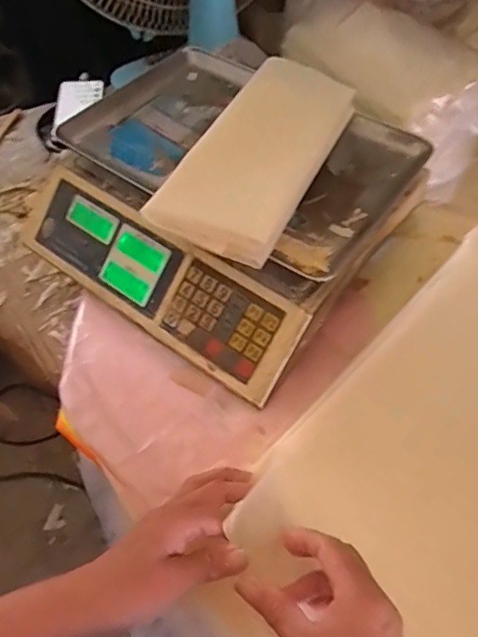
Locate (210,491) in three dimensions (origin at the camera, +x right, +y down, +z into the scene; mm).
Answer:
(-21, 131, 372)

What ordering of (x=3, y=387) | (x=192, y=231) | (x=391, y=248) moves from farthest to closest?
1. (x=3, y=387)
2. (x=391, y=248)
3. (x=192, y=231)

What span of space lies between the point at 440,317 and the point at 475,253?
0.324 feet

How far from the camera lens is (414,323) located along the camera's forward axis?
49.3 centimetres

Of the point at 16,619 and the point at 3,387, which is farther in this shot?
the point at 3,387

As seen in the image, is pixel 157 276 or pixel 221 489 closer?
pixel 221 489

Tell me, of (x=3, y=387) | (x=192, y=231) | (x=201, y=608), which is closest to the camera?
(x=201, y=608)

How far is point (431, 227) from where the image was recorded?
1.982 ft

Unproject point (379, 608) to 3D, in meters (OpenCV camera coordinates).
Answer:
(0.080, 0.165, 0.280)

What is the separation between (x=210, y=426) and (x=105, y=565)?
155 mm

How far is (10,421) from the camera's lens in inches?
40.35

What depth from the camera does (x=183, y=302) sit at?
1.574 feet

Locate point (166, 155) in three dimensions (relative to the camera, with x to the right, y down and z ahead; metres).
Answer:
(-0.078, -0.175, 0.531)

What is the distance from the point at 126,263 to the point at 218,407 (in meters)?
0.180

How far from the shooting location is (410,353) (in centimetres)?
48.1

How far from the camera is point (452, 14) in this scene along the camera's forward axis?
848mm

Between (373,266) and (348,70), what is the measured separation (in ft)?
0.831

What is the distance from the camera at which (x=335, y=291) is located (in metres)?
0.462

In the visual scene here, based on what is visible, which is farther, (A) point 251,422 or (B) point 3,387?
(B) point 3,387

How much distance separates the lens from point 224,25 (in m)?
0.710

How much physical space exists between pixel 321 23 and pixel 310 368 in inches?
17.86

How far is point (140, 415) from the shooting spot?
450 millimetres

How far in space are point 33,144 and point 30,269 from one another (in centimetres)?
28.4
